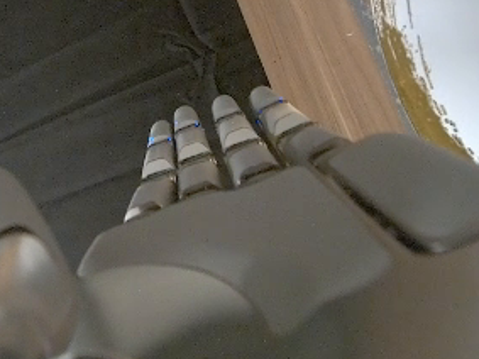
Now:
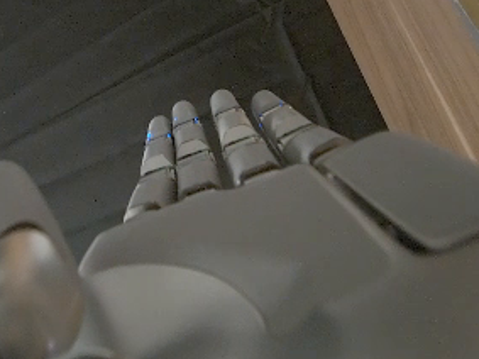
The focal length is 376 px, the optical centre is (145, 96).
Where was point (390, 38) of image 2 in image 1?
[323, 114]
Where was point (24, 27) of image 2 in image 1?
out of view
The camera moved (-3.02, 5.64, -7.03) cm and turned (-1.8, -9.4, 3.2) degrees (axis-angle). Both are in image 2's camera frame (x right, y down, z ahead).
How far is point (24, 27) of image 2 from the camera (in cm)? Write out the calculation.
Same point in image 1: out of view, so can't triangulate
Depth by eye ≈ 72.3 cm
